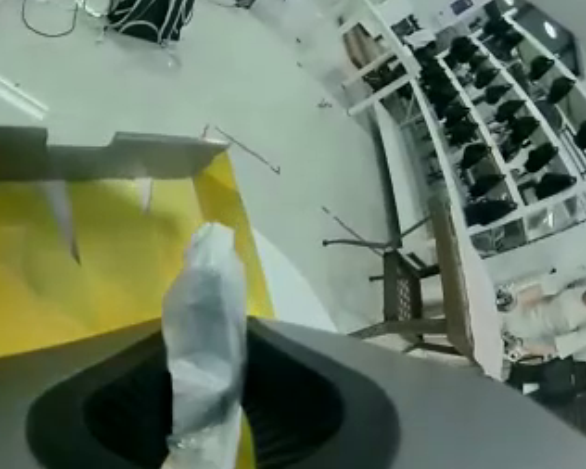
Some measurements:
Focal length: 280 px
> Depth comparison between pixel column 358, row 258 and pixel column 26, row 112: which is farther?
pixel column 358, row 258
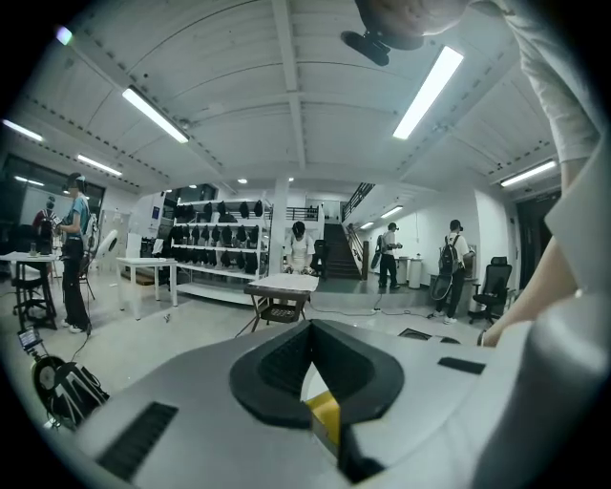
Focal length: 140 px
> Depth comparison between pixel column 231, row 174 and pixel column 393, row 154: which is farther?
pixel column 231, row 174
